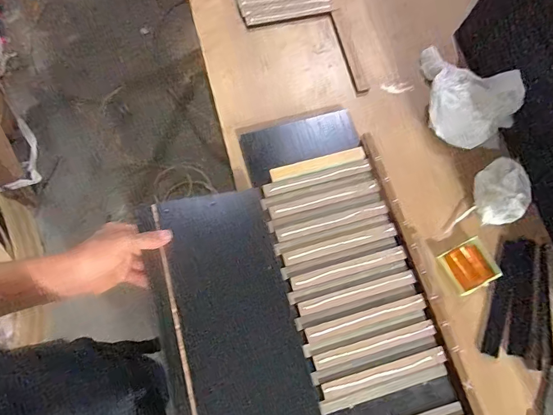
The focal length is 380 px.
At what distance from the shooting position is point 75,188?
1584 millimetres

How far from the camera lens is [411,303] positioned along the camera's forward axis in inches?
20.90

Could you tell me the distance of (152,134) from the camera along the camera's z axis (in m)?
1.68

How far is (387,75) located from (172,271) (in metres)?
0.50

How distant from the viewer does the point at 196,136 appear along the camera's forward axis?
1.65m

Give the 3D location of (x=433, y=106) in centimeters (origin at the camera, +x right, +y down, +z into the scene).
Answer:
(25.6, -16.4, 61.8)

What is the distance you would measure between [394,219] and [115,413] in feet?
1.46

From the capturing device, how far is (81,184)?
1.59 metres

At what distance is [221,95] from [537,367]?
2.063 ft

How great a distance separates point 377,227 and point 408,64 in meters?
0.33

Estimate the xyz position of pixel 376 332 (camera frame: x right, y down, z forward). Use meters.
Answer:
(0.140, 0.174, 0.521)

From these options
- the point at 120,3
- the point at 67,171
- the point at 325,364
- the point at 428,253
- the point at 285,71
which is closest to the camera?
the point at 325,364

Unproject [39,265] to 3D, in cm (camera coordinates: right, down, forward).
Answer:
(-25.8, 6.3, 40.6)

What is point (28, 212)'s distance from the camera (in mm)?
1482

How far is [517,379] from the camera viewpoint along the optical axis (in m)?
0.51

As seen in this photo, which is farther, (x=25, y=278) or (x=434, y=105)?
(x=434, y=105)

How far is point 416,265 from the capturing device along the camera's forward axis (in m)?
0.55

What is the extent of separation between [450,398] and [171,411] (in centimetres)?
38.1

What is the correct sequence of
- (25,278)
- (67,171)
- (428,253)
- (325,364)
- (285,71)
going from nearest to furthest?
1. (25,278)
2. (325,364)
3. (428,253)
4. (285,71)
5. (67,171)

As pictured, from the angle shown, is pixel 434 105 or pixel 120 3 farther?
pixel 120 3

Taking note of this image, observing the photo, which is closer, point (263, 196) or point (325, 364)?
point (325, 364)

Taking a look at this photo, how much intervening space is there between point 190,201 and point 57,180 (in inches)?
51.41

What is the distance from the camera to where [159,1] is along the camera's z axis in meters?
1.85
